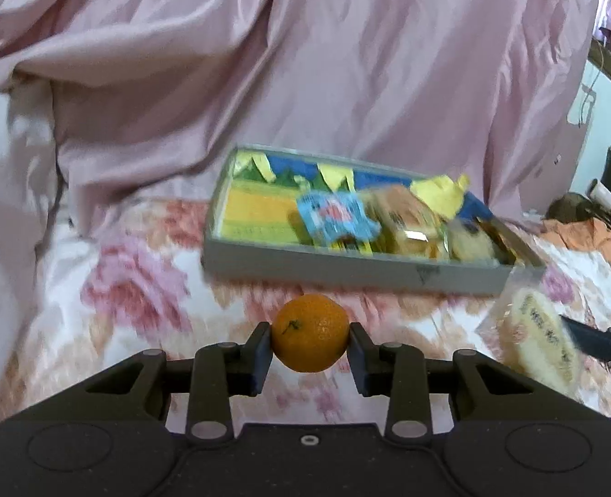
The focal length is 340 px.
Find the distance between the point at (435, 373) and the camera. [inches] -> About 3.6 in from the camera.
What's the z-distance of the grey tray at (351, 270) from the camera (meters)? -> Close to 0.268 m.
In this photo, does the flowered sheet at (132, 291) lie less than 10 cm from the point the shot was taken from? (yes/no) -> no
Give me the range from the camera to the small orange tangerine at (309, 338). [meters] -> Maybe 0.135 m.
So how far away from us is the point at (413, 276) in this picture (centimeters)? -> About 27.7 cm.
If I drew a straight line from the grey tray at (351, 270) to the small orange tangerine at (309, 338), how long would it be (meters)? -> Just about 0.139 m.
